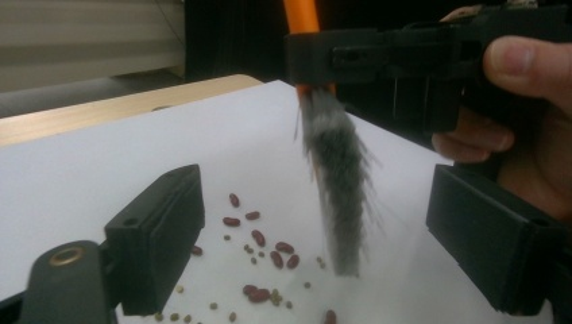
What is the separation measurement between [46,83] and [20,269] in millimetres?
1354

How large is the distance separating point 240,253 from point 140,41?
1478 mm

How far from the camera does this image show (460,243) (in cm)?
8.0

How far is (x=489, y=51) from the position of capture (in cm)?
11.8

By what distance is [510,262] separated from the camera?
6.4cm

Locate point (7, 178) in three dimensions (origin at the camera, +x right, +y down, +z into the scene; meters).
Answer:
(-0.257, 0.015, 0.268)

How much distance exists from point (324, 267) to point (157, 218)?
21.4cm

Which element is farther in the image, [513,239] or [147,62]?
[147,62]

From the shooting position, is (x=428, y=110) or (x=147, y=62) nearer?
(x=428, y=110)

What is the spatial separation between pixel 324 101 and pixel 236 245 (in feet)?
0.565

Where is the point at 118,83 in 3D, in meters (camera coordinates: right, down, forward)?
(-0.908, -0.426, 1.569)

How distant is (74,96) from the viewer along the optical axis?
136.9 centimetres

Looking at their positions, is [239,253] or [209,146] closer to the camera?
[239,253]

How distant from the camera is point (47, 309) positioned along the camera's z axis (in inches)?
1.80

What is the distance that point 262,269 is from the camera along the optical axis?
24.3 centimetres

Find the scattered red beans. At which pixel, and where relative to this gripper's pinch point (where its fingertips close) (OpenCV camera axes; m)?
(261, 238), offset (-0.032, 0.061, 0.149)

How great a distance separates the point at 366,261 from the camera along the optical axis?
27.0 cm

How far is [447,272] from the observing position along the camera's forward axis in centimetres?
27.9
